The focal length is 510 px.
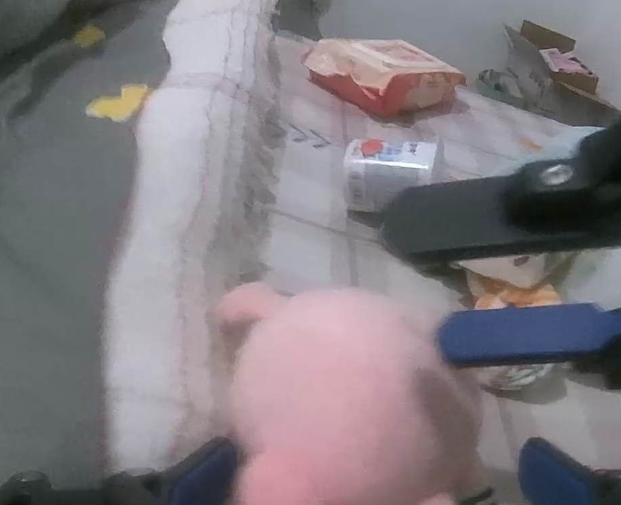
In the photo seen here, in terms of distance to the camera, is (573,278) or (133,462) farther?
(573,278)

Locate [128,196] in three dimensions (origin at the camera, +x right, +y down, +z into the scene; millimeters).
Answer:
(-79, -26, 209)

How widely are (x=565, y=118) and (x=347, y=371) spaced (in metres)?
1.925

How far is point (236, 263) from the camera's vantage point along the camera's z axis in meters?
0.239

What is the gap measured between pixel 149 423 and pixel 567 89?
1.894 meters

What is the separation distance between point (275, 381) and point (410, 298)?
0.164m

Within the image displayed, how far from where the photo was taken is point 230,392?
0.543ft

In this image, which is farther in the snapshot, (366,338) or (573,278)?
(573,278)

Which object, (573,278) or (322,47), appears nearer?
(573,278)

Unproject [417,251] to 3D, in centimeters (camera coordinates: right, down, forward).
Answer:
(2.2, 0.0, 10.2)

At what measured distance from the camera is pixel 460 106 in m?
0.625

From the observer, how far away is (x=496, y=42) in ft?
6.309

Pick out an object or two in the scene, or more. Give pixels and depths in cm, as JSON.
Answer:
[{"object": "mattress", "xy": [190, 189], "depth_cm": 23.3}, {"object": "checked floor mat", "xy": [610, 434], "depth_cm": 24.5}, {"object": "small white pack", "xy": [391, 171], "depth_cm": 31.6}, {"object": "red-orange packet", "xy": [388, 75], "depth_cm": 49.0}]

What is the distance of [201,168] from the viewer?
0.250 m

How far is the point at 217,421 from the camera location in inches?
6.11

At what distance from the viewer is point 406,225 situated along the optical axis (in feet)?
0.351

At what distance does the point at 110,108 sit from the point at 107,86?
5.6cm

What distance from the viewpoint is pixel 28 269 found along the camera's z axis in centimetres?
16.1
